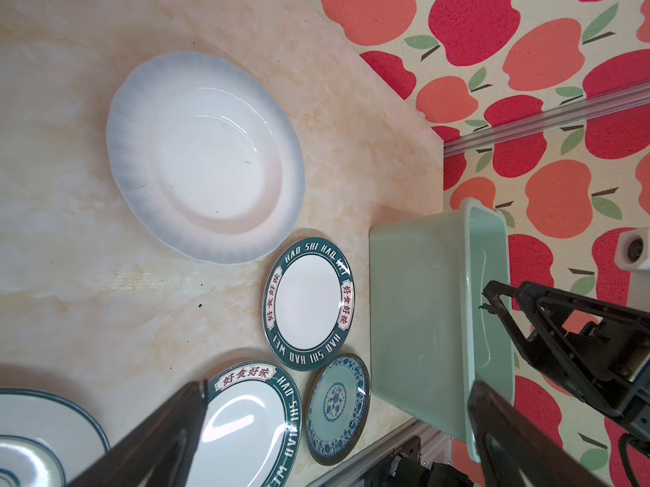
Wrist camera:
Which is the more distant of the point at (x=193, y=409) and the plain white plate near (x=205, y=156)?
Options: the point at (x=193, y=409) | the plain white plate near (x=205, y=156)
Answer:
the plain white plate near (x=205, y=156)
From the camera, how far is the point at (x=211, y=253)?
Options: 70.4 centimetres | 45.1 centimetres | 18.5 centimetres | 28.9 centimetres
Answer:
28.9 centimetres
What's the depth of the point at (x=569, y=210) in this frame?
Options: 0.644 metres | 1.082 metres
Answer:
0.644 metres
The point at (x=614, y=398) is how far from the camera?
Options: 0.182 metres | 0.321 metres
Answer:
0.182 metres
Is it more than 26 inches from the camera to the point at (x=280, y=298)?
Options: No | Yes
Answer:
No
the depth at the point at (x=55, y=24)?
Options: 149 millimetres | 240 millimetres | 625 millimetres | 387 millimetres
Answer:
240 millimetres
